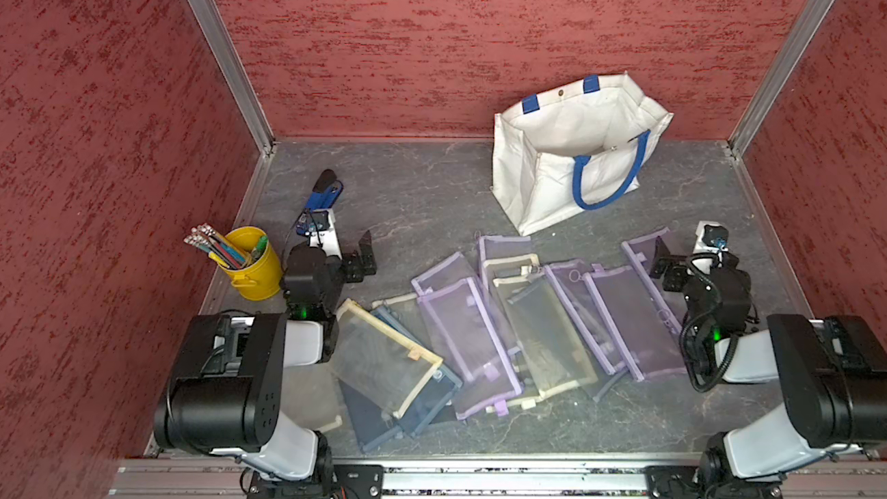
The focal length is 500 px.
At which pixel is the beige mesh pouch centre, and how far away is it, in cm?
(554, 357), 85.0 cm
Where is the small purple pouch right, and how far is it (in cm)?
(640, 251), 102.2 cm
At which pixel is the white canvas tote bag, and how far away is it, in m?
(585, 143), 1.144 m
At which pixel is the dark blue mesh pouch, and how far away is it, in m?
(375, 428), 0.806 m
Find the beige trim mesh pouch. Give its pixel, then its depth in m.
(387, 368), 0.884 m
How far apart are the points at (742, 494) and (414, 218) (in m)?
0.74
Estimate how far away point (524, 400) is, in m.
0.83
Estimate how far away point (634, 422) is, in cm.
82.3
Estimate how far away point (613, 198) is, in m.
1.04
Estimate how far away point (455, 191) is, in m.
1.14
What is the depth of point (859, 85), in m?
0.88
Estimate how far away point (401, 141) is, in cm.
124.7
